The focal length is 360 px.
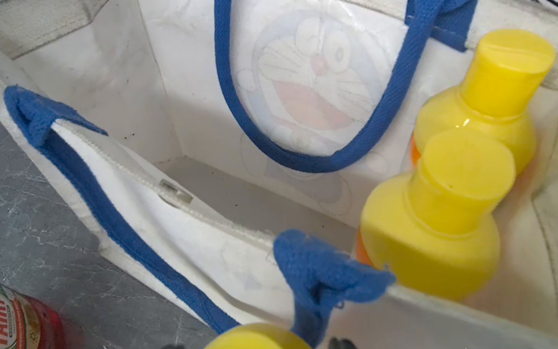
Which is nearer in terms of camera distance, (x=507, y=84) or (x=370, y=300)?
(x=370, y=300)

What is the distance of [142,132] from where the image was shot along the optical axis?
0.32m

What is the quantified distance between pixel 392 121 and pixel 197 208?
0.17 metres

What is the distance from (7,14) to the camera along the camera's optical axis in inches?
7.41

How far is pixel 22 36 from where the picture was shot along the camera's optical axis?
0.20 metres

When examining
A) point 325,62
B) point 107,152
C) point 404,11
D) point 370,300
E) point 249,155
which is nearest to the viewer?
point 370,300

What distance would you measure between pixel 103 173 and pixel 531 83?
0.18 m

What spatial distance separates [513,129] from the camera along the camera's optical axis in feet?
0.54

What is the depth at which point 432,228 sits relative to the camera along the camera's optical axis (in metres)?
0.14

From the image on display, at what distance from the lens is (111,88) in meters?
0.26

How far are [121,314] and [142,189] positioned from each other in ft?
0.80

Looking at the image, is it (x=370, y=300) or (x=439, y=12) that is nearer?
(x=370, y=300)

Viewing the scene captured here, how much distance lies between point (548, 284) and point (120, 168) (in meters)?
0.16

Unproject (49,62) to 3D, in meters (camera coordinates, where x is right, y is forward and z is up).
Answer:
(-0.148, 0.215, 0.067)

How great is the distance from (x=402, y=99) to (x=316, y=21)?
0.269 ft

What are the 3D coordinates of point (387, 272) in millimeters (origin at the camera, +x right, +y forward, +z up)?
(31, 106, -26)

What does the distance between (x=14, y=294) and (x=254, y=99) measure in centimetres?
25.3

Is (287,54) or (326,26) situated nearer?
(326,26)

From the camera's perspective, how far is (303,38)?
270mm

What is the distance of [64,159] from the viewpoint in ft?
0.55

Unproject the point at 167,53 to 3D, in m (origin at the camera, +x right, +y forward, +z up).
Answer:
(-0.100, 0.304, 0.101)

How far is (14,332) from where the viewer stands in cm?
25.4

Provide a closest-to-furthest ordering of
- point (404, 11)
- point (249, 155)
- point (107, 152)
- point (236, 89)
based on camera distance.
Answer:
point (107, 152) < point (404, 11) < point (236, 89) < point (249, 155)
